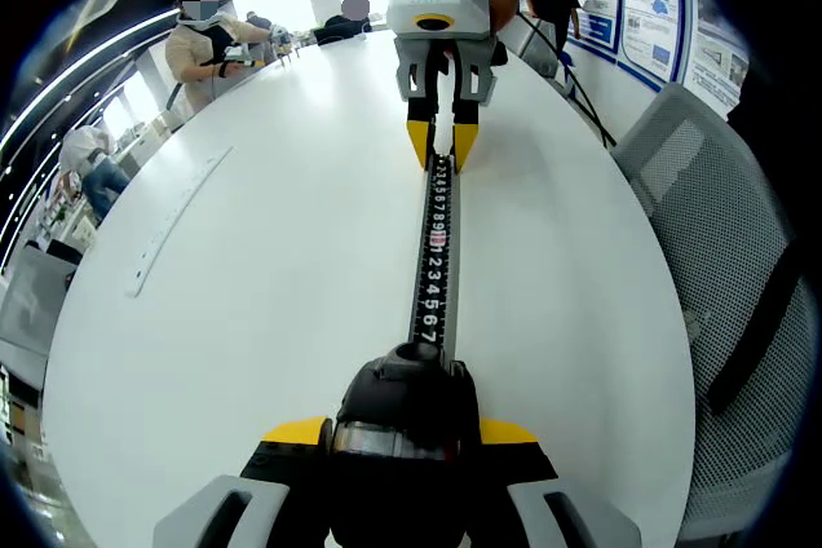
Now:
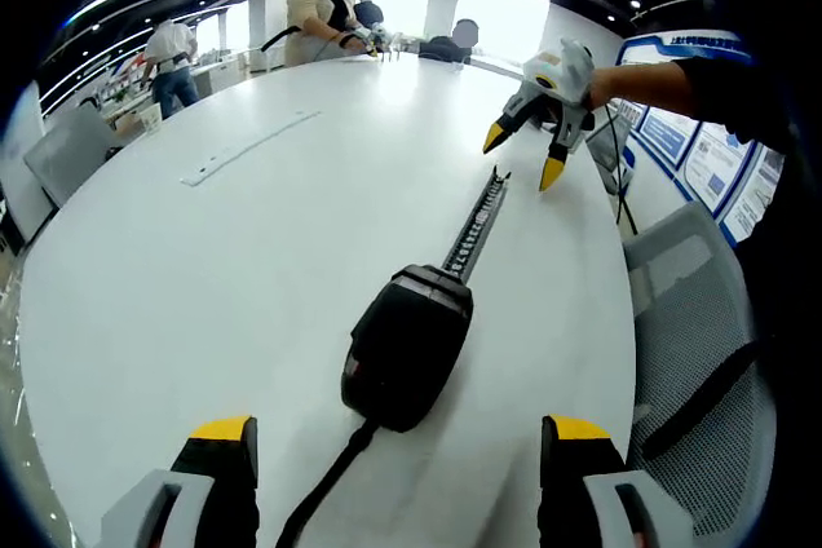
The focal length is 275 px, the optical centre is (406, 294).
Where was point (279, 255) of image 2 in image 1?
[240, 342]
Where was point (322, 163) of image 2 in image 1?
[249, 206]
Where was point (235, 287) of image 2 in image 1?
[215, 398]
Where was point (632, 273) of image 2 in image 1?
[632, 183]
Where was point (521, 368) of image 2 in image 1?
[560, 368]
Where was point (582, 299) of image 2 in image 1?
[598, 243]
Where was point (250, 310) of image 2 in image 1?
[238, 420]
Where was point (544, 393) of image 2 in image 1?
[594, 384]
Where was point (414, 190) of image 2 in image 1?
[357, 192]
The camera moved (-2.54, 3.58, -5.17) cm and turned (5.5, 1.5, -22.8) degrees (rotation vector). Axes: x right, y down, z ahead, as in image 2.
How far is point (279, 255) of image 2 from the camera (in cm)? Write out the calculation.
Same point in image 1: (240, 342)
Lens distortion: too large to triangulate
Depth by eye ≈ 22.7 cm
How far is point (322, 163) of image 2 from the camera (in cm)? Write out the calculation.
Same point in image 1: (249, 206)
Lens distortion: too large to triangulate
Depth by eye ≈ 32.0 cm
